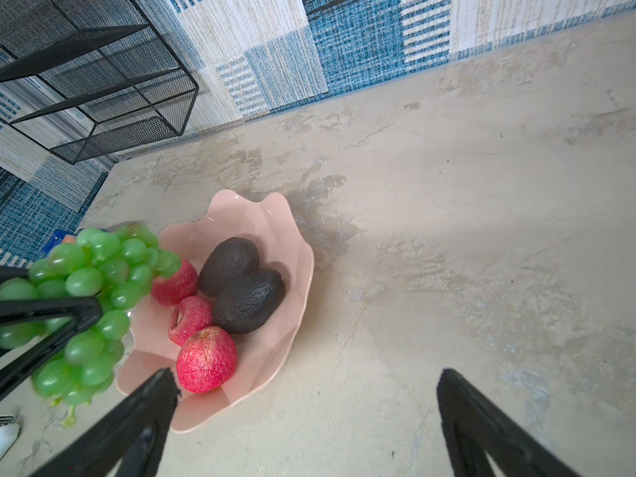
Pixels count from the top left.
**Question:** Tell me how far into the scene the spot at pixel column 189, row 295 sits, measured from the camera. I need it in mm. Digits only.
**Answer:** 326

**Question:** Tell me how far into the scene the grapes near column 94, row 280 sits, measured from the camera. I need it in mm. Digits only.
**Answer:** 182

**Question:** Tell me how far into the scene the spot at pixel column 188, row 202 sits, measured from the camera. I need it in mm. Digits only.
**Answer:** 494

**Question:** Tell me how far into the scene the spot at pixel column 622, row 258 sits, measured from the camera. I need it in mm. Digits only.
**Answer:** 244

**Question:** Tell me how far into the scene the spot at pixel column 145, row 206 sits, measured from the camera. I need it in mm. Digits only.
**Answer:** 540

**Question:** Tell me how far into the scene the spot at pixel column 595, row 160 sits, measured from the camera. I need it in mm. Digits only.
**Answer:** 290

